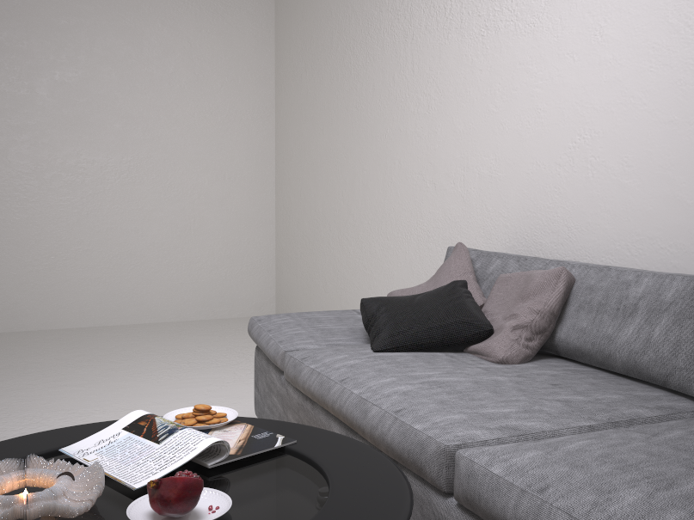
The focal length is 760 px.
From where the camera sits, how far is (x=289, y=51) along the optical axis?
5963 mm

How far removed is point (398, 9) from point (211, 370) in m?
2.30

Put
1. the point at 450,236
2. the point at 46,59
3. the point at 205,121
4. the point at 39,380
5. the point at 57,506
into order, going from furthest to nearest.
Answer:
1. the point at 205,121
2. the point at 46,59
3. the point at 39,380
4. the point at 450,236
5. the point at 57,506

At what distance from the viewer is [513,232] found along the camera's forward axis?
10.9ft

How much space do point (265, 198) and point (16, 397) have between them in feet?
9.77

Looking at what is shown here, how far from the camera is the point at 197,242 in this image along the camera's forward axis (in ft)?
20.2

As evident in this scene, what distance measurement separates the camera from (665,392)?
2071 mm

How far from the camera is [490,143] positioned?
346cm

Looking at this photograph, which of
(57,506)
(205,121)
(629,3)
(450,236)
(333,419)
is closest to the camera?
(57,506)

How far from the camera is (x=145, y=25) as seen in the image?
5879mm

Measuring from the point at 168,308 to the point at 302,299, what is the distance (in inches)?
43.6

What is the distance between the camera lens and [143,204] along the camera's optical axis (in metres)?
5.97

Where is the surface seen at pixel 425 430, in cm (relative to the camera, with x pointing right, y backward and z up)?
(18, -176, -39)

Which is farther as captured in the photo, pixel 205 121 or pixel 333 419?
pixel 205 121

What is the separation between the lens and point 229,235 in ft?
20.5

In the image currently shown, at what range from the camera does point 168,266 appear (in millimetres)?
6083

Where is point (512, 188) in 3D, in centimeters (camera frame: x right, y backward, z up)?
(73, -331, 31)

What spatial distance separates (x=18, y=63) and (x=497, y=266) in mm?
4240

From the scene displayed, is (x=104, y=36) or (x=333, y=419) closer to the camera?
(x=333, y=419)

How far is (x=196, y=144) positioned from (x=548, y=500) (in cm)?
518

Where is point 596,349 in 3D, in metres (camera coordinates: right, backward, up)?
(0.75, -2.27, -0.27)

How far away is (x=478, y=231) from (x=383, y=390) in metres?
1.67

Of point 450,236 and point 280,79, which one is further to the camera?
point 280,79
